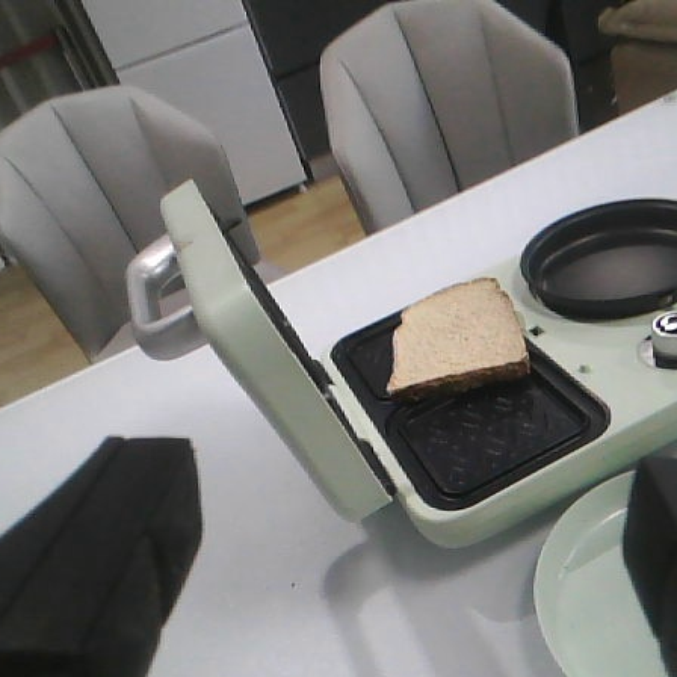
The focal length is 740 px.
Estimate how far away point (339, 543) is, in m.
0.533
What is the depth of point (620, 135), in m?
1.010
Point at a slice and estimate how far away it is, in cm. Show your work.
Location: (460, 340)
Endpoints: (394, 352), (519, 323)
Size in the image = √((519 - 394)² + (352 - 323)²) = 128 px
True size ≈ 10.0 cm
Depth = focal length × true size / size in the image = 740 × 10.0 / 128 = 57.8 cm
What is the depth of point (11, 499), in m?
0.698
